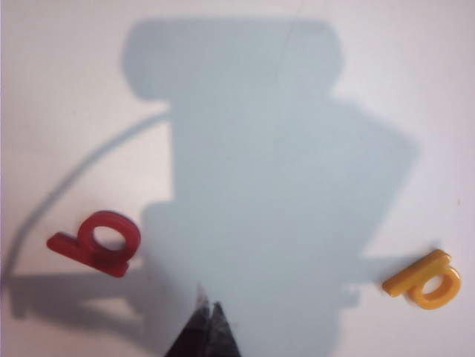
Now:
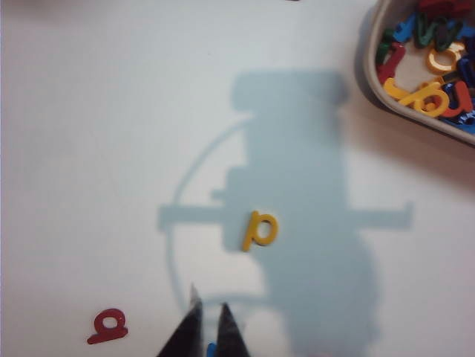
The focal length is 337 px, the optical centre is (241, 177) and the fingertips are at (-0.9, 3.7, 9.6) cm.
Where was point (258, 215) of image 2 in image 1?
[445, 266]
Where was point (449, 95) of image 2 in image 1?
out of view
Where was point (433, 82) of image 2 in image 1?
out of view
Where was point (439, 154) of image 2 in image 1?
out of view
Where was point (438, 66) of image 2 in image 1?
out of view
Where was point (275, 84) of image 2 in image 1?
out of view
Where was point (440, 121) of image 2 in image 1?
out of view
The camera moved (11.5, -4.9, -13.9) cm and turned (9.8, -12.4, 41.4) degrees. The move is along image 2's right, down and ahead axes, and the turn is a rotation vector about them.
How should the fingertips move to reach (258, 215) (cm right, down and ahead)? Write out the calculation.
In image 1: (445, 266)
Lens distortion: small
Corrected for the turn = (445, 266) rotated by (-9.8, 12.4, -41.4) degrees = (596, 123)
Disparity in x = 596 - 258 = 338 px
Pixels from centre = 596 - 241 = 355 px
Depth = (focal length * move right - pixels from centre * move ahead) / disparity = (337 * 11.5 - 355 * (-13.9)) / 338 = (3875.5 - (-4934.5)) / 338 = 8810 / 338 = 26.1 cm
Right of the camera = (x - centre x) * depth / focal length = (258 - 241) * 26.1 / 337 = 1.3 cm
Down from the camera = (y - centre y) * depth / focal length = (215 - 177) * 26.1 / 337 = 2.9 cm
Offset = (right, down, depth) - fingertips = (1.3, 2.9, 26.1) - (-0.9, 3.7, 9.6) = (2.2, -0.8, 16.5) cm
If I closed now, would that point be between the fingertips? no
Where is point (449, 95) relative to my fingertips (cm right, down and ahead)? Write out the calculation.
In image 1: out of view, so can't triangulate
Depth: about 24.4 cm
Right of the camera: about 14.9 cm
Down from the camera: about -5.9 cm
Offset = (right, down, depth) - fingertips = (14.9, -5.9, 24.4) - (-0.9, 3.7, 9.6) = (15.8, -9.6, 14.8) cm
If I closed now, would that point be between the fingertips? no
